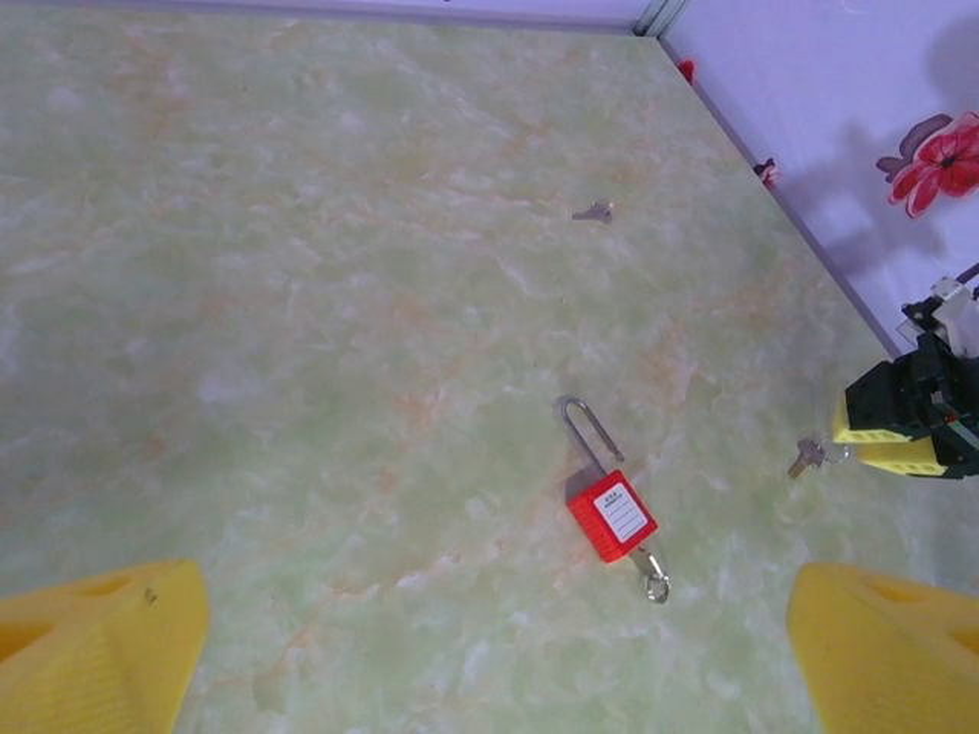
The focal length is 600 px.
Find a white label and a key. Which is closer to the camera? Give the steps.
White label: pixel (617, 505), depth ≈ 37.8 cm
Key: pixel (811, 451), depth ≈ 50.6 cm
Depths: 37.8 < 50.6
Closer: white label
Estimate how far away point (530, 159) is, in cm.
53.5
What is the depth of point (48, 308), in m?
0.32
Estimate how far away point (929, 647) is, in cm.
6.4
